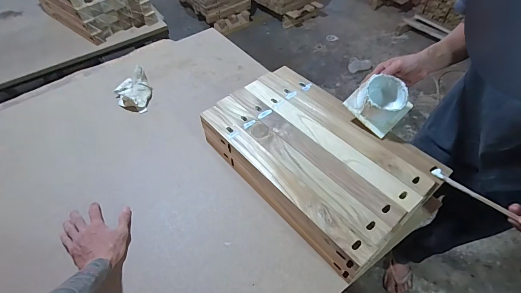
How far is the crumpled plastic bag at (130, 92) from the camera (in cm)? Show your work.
Edge pixels: (139, 65), (139, 113)
True size ≈ 13.6 cm
Apparent size = 113 − 65 = 48 px
Focal length ≈ 290 px
Distance = focal length × true size / apparent size = 290 × 13.6 / 48 = 82.2 cm
